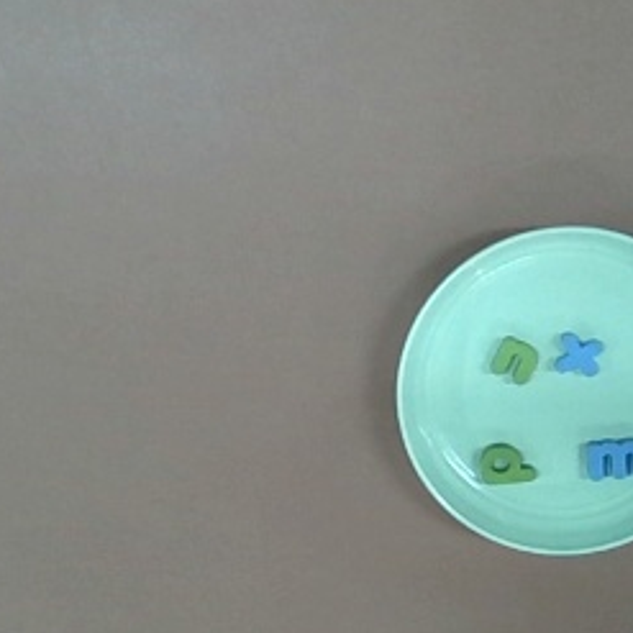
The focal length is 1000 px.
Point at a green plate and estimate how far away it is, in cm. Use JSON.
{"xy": [570, 367], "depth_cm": 60.6}
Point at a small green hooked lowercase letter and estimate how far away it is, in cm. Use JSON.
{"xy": [513, 360], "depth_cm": 60.5}
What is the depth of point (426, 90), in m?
0.581
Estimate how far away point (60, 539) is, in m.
0.639
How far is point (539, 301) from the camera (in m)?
0.599
